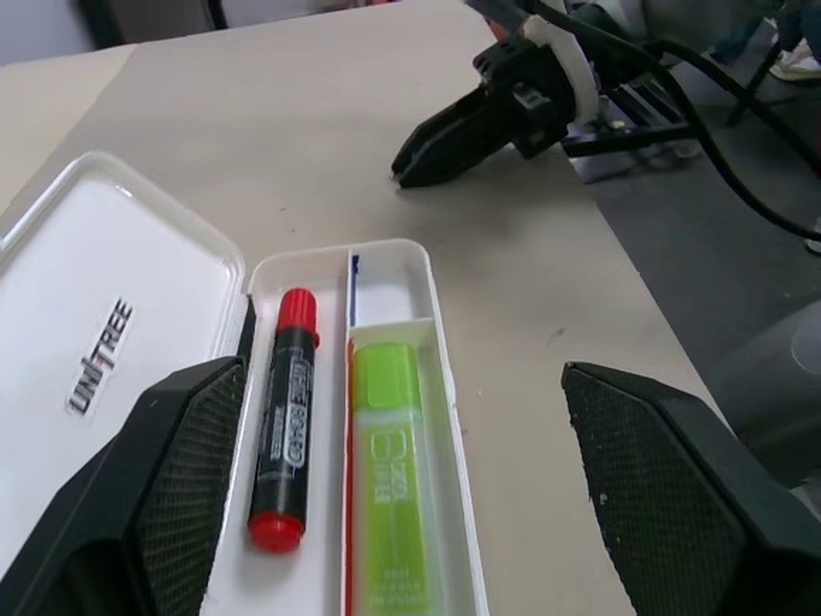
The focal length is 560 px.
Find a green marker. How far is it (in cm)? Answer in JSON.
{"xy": [398, 588], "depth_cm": 16.7}
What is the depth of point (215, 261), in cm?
27.2
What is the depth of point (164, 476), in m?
0.066
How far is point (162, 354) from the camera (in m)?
0.219
